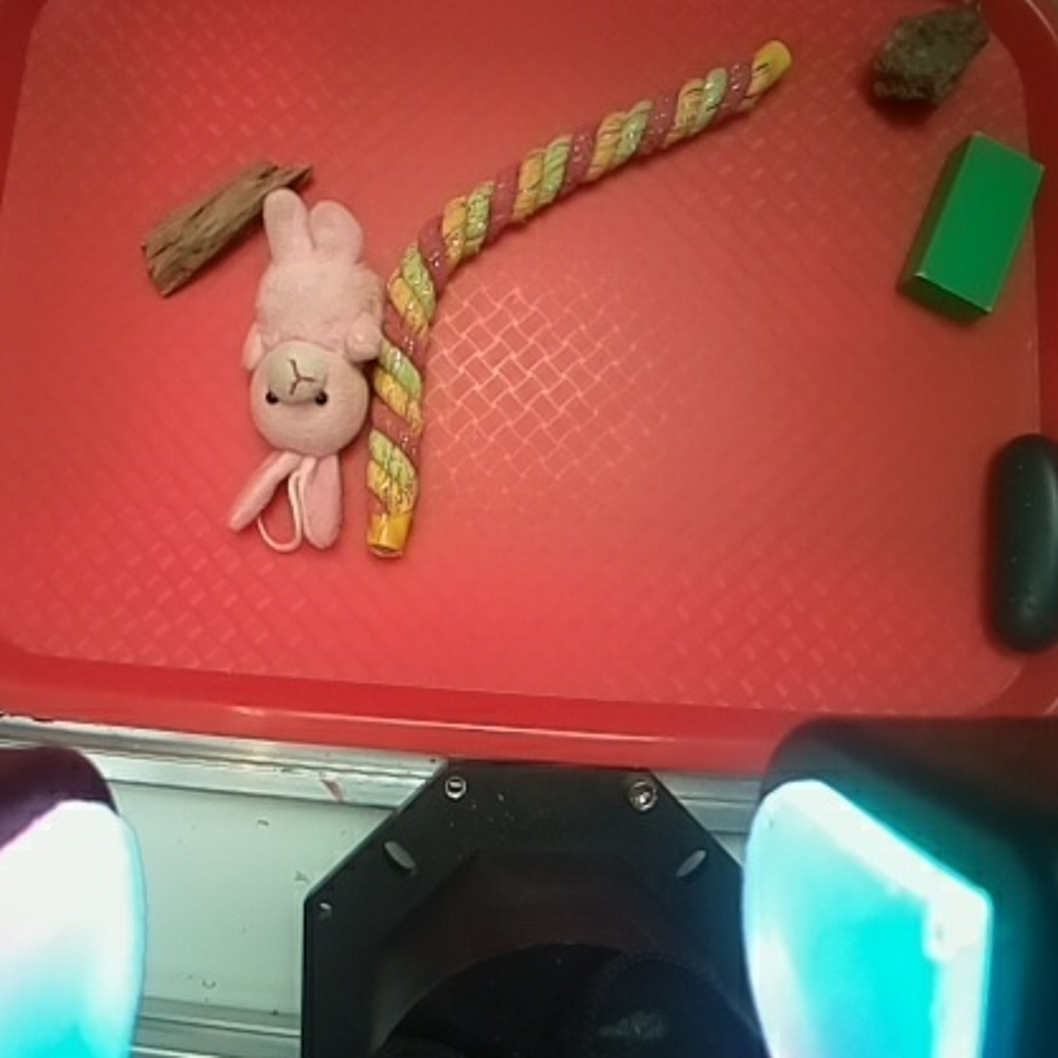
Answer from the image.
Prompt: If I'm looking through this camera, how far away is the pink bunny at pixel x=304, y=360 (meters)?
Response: 0.257 meters from the camera.

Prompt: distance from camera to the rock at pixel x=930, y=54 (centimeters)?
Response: Depth: 27.6 centimeters.

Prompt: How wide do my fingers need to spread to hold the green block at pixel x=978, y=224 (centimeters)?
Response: Somewhere near 3.5 centimeters.

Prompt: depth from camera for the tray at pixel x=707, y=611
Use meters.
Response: Close to 0.278 meters.

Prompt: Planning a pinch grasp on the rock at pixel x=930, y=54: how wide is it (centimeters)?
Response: Looks like 2.9 centimeters.

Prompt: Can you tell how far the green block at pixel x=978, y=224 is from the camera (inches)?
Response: It's roughly 10.9 inches from the lens.

